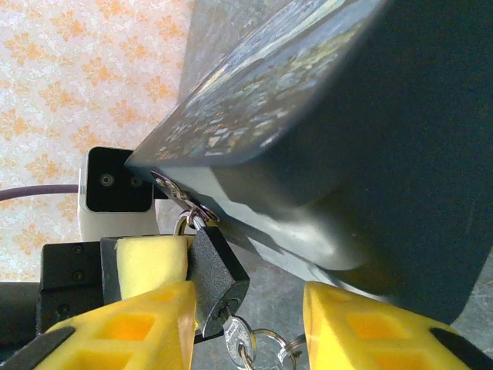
Query: Range to the blue tin located at (347,154), in centimetres?
Result: 5.7
Query: The key located at (234,334) within 5 cm of the fingers' ends? Return a boolean.
Result: true
Query: If we only count the gripper's forward direction, how far is the padlock located at (217,271) from the fingertips, in centimetres?
Result: 1.6
Query: Quick one: lateral offset from the jaws to the padlock located at (217,271), in centimetres?
Result: left 1.2
Query: Is the blue tin located at (347,154) on the gripper's right or left side?
Result: right
Query: In this camera frame, is the blue tin located at (347,154) above or below where the gripper is pointing, i.e. should it move up or down?
Result: up
